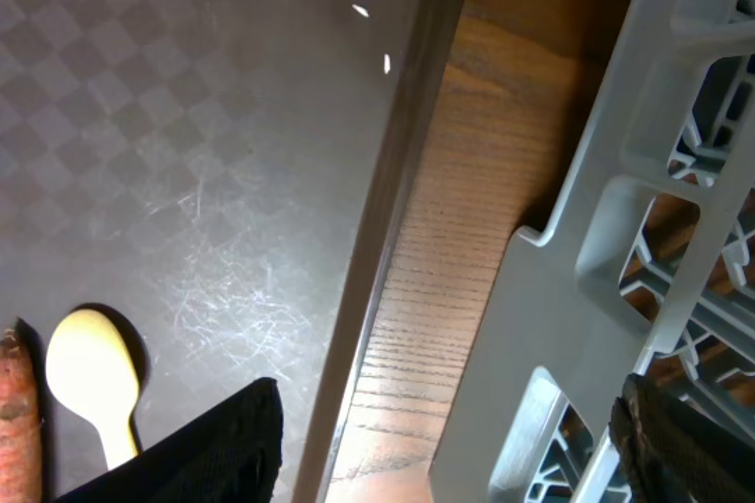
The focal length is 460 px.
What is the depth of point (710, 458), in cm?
6.5
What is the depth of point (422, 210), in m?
0.20
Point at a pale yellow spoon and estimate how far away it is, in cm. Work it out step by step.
Pixel: (90, 370)
Edges: (64, 404), (133, 370)
Apparent span = √((133 - 64)² + (404 - 370)²) = 77 px
Physical span ≈ 3.3 cm
Distance from the camera = focal length · physical span / apparent span = 460 · 3.3 / 77 = 19.7 cm
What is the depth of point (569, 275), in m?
0.15
